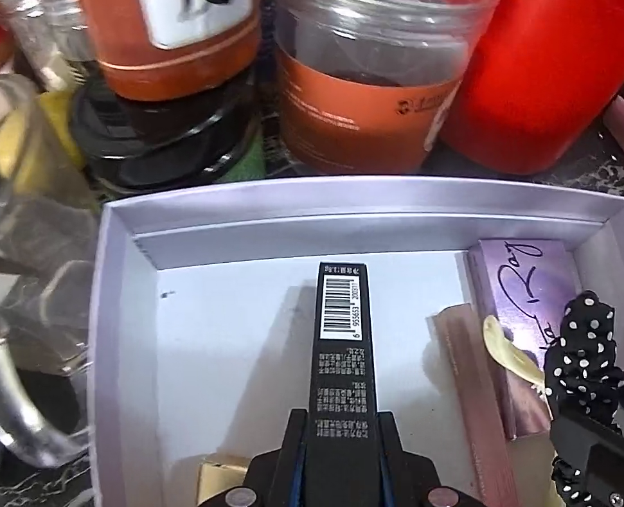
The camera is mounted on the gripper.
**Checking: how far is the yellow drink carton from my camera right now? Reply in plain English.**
I can't answer that: there isn't a yellow drink carton in the photo.

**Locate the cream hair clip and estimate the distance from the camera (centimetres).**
(510, 351), 13.6 cm

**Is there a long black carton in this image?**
yes

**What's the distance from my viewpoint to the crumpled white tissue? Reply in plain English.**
I can't find the crumpled white tissue in this picture.

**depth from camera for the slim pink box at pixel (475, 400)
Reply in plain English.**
From the lens, the slim pink box at pixel (475, 400) is about 14.3 cm away.

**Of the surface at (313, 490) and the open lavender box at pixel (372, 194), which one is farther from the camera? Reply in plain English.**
Seen from the camera, of the open lavender box at pixel (372, 194) and the surface at (313, 490) the further one is the open lavender box at pixel (372, 194).

